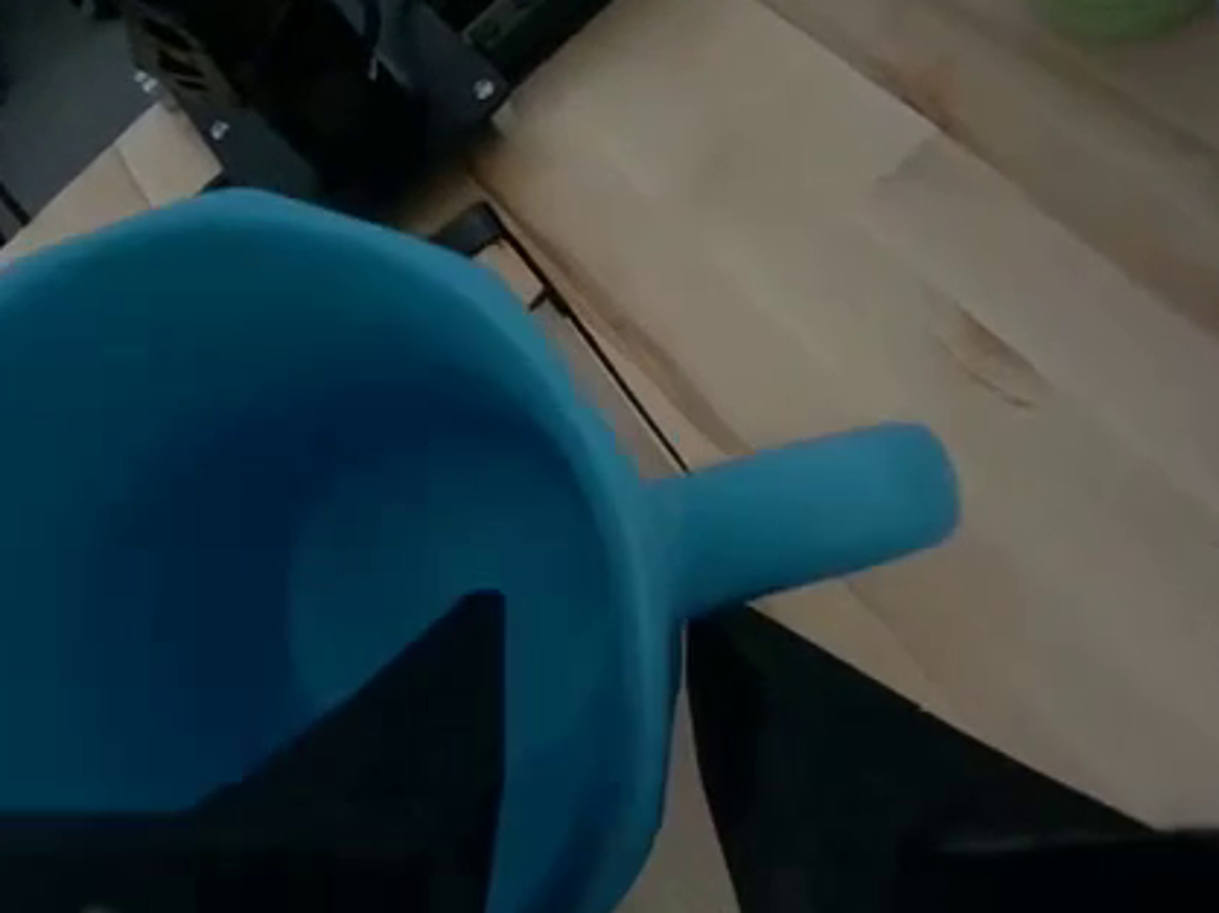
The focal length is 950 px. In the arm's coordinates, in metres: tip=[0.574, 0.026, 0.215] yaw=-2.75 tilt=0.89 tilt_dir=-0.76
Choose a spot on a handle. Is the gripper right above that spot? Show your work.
Handle: at (815, 503)
Going straight down, the gripper lands at: (882, 807)
Gap right in the image ≈ 0.026 m, ignoring height (the point only appears left of the landing spot because of the viewpoint)
Gap up in the image ≈ 0.009 m
Image right, in the arm's axes = (cos(yaw), sin(yaw)) = (cos(-2.75), sin(-2.75)) = (-0.924, -0.382)
Image up, in the arm's axes = (-sin(yaw), cos(yaw)) = (0.382, -0.924)
Move = gap right · image right + gap up · image up = 0.026 · (-0.924, -0.382) + 0.009 · (0.382, -0.924) = (-0.021, -0.018) m
Goal = tip + move = (0.574, 0.026) + (-0.021, -0.018) = (0.553, 0.008) m
Distance to move = √((-0.021)² + (-0.018)²) = 0.028 m
Lined up (within 0.02 m)? 0.028 ≥ 0.02, so no
